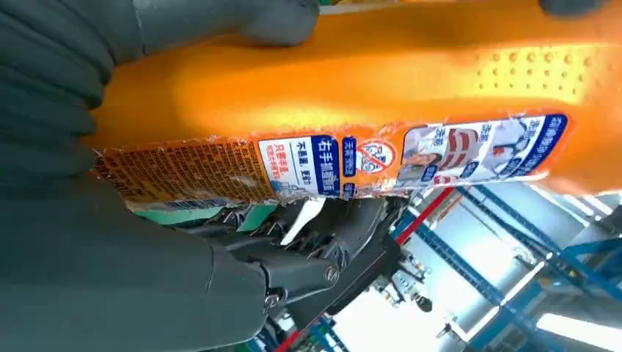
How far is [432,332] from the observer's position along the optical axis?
431.5cm

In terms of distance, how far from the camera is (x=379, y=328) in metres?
4.444

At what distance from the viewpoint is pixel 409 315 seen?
4.399m

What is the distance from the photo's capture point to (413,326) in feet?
14.313

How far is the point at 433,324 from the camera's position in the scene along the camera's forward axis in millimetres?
4329
